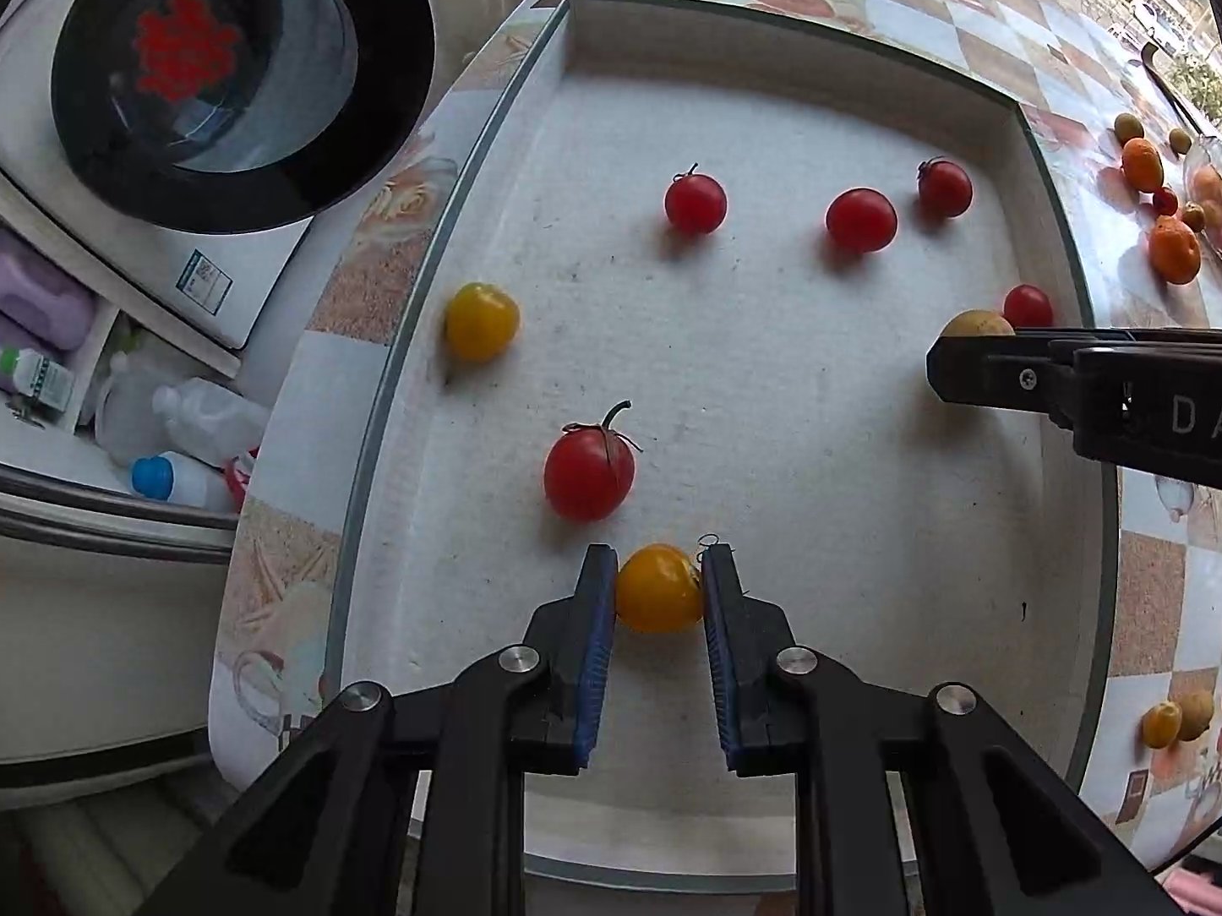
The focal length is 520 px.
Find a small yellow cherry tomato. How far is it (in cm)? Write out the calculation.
Position in the image: (657, 591)
Endpoints: (659, 543), (659, 634)
Size in the image = 634 - 543 = 91 px
Physical size ≈ 2.1 cm
Distance = focal length × physical size / size in the image = 520 × 2.1 / 91 = 12.0 cm
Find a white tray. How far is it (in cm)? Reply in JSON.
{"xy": [790, 78], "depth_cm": 18.8}
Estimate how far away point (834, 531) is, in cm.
13.8
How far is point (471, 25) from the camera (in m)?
0.831
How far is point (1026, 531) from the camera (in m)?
0.142
